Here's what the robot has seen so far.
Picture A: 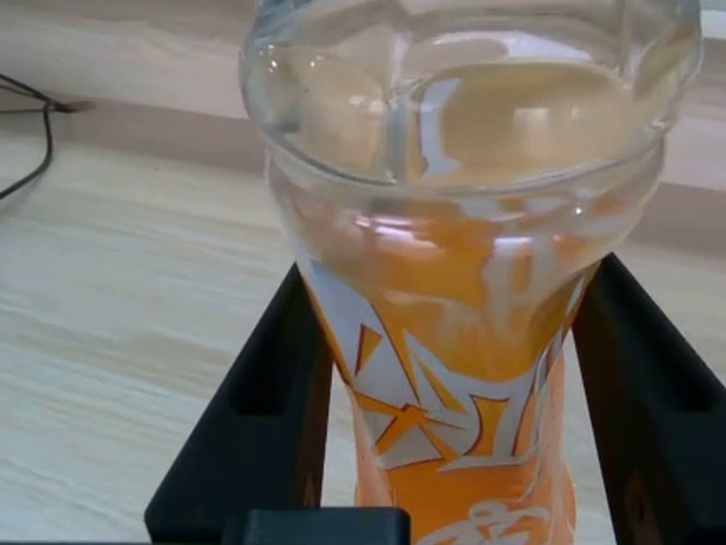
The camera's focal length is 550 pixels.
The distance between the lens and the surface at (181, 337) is 0.353 m.
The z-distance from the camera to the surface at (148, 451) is 0.282 m.
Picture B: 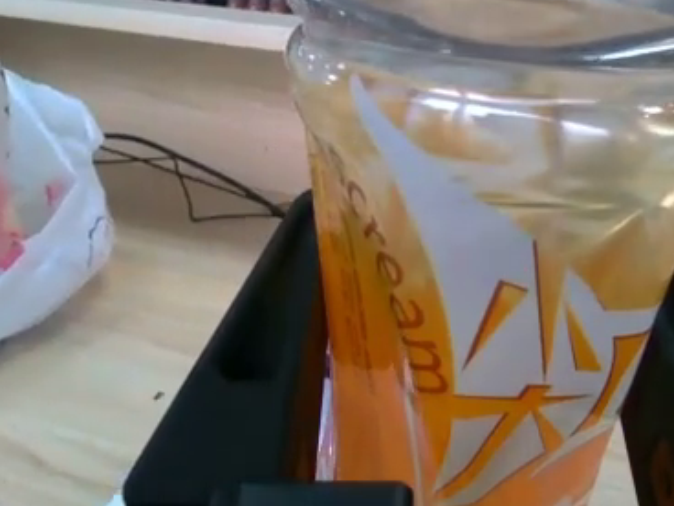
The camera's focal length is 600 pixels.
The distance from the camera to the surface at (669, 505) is 0.076 m.
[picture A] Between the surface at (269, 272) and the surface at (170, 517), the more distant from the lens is the surface at (269, 272).
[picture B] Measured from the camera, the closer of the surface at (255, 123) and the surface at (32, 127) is the surface at (32, 127).
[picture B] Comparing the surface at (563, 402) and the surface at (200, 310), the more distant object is the surface at (200, 310).
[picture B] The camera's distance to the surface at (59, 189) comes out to 0.418 m.
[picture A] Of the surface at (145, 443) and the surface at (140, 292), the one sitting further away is the surface at (140, 292).
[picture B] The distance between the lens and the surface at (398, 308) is 0.082 m.
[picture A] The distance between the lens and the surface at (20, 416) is 0.306 m.
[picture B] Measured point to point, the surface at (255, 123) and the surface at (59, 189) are 0.227 m apart.
